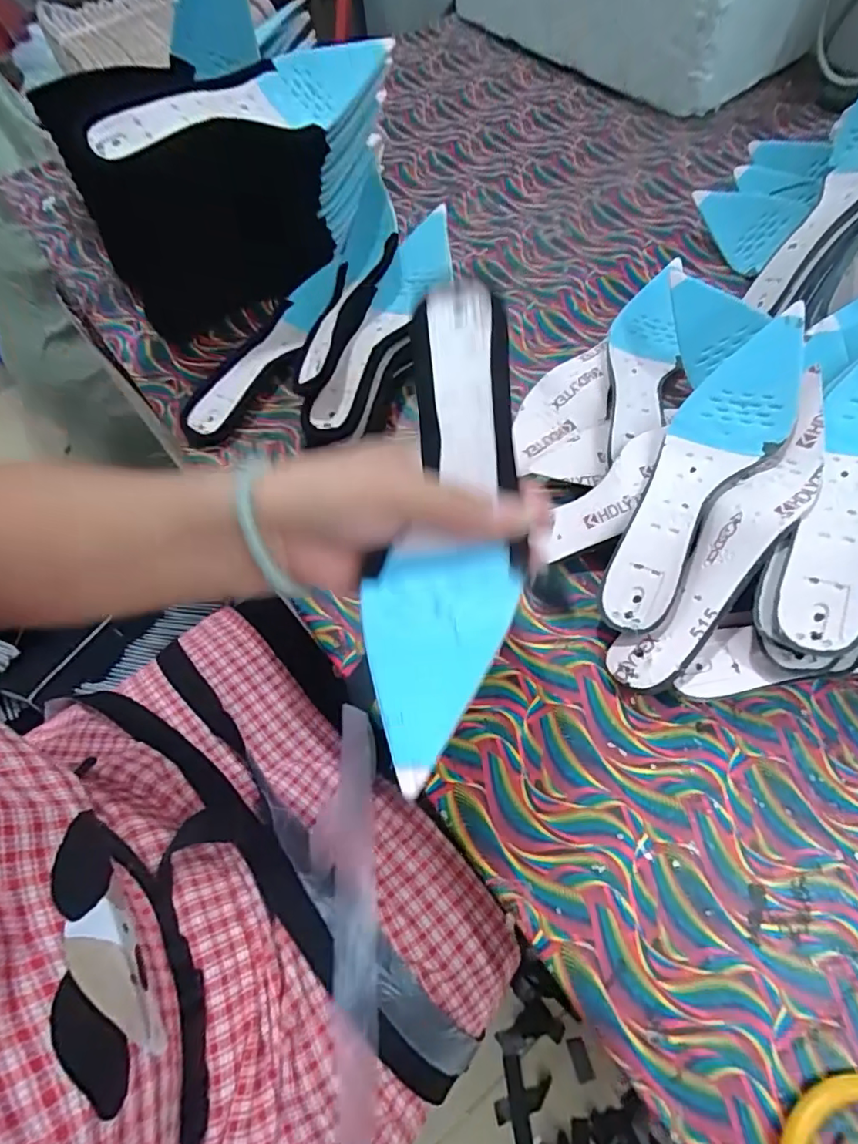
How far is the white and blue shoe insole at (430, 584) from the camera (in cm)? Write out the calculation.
Endpoints: (498, 296), (404, 792)
Actual span ≈ 23.8 cm
Span in the image = √((498 − 404)² + (792 − 296)²) = 505 px
Focal length ≈ 550 px
Distance from the camera = focal length × actual span / span in the image = 550 × 23.8 / 505 = 25.9 cm
